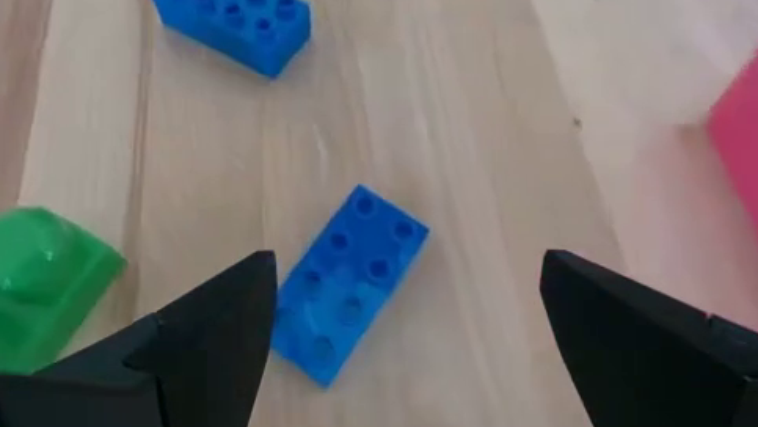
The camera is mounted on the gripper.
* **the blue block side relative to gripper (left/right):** left
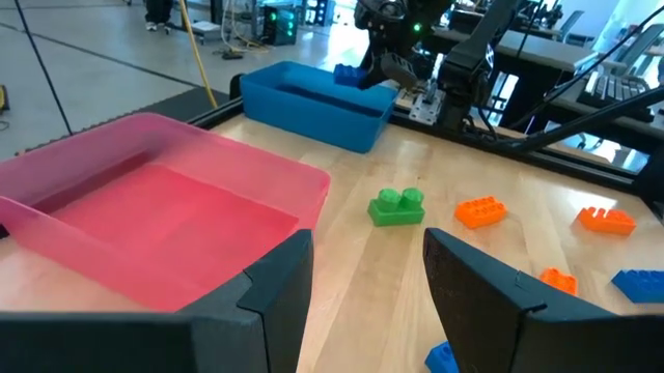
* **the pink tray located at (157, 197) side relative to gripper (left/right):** left
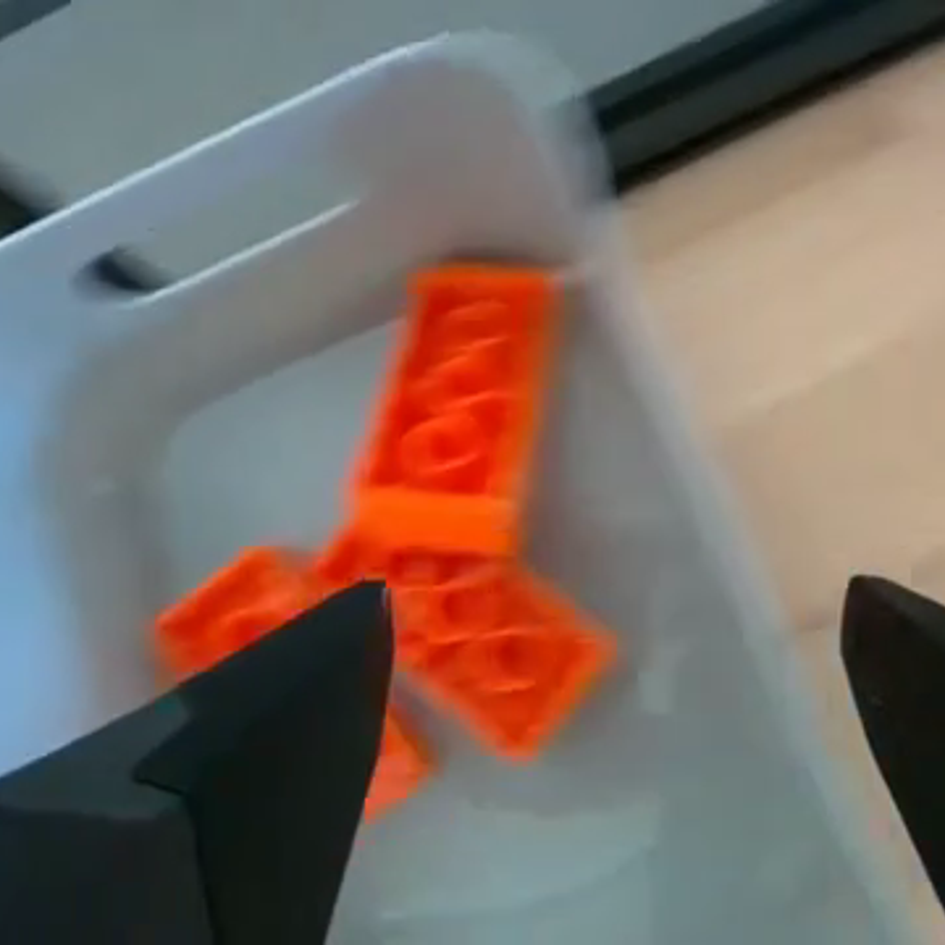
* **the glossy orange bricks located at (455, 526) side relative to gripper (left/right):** left
